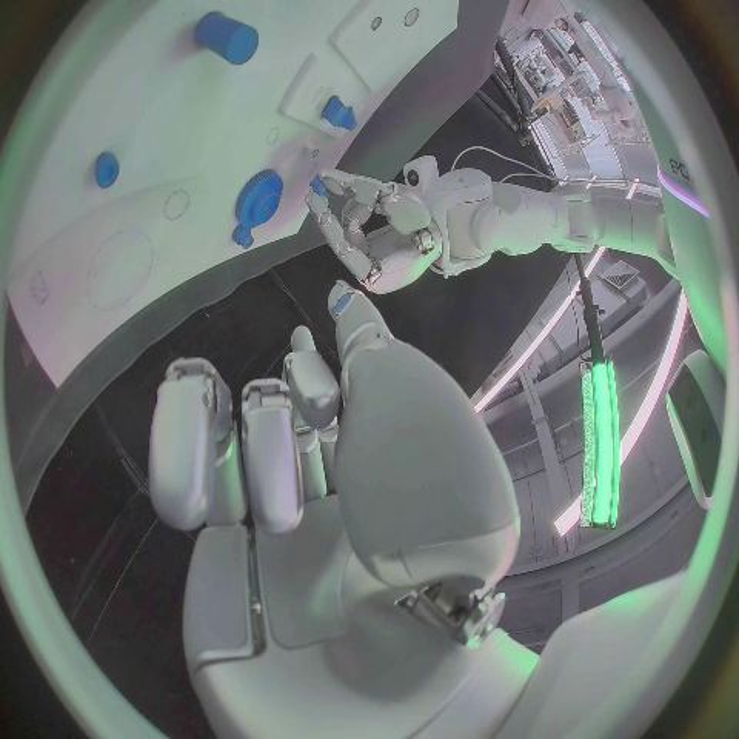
> Which has the lower depth value, the point at <257, 202> or the point at <439, 159>?
point at <257, 202>
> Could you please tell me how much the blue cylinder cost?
The photo can't show its price.
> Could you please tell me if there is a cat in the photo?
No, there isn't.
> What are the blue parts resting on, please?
They are on a pale, light-coloured board or tabletop with outlines marked on it.
> Depth estimate for the point at <202, 247>, please. Answer in centimetres. Number only.
16.9
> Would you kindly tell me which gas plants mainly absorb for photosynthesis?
Carbon dioxide.
